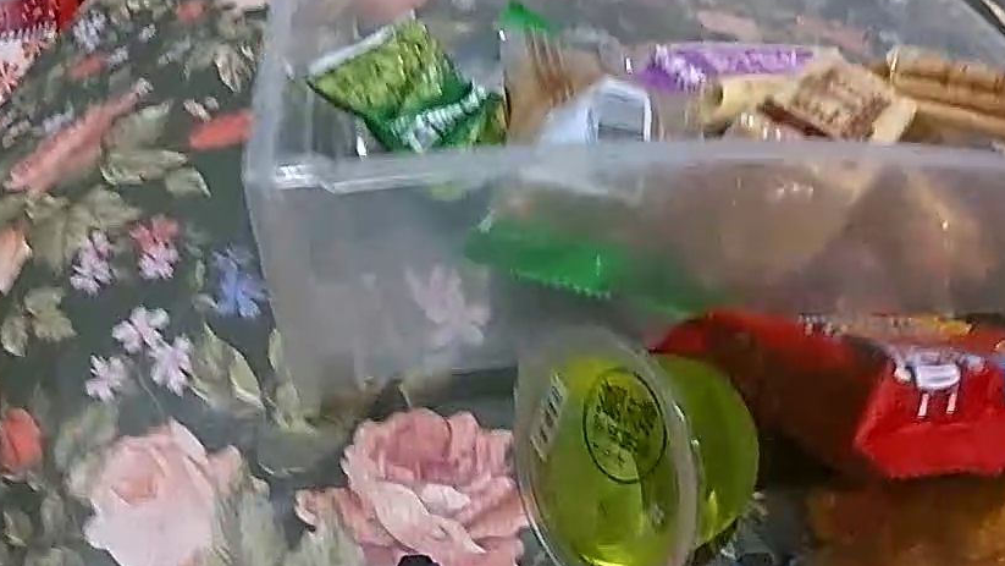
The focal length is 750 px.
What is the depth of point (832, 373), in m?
0.135
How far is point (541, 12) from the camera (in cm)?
26.8
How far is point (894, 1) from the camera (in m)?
0.277
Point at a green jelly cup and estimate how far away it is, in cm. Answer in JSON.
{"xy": [635, 482], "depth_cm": 14.4}
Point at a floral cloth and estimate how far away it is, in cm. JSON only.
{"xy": [16, 280], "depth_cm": 18.7}
